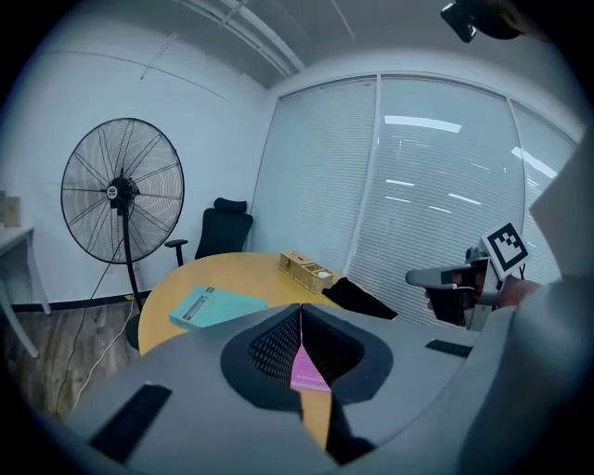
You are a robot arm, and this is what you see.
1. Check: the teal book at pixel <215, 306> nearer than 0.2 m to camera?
Nope
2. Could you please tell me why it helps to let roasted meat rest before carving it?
Resting helps the meat hold on to its juices, so it stays moister when cut.
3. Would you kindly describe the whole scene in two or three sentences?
This is a wide-angle view of an office-like room with pale walls, a wood-look floor and glass panels with blinds. A rounded, light wood table holds a few items, including a flat teal one and a yellowish box, with a dark office chair behind it. The dark jaws of a gripper fill the lower middle of the view.
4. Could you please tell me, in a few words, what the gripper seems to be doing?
Reaching toward a pink item
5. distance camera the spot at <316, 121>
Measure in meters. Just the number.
0.965
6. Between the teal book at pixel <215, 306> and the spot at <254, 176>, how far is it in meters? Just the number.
1.366
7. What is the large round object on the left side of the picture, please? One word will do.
Fan
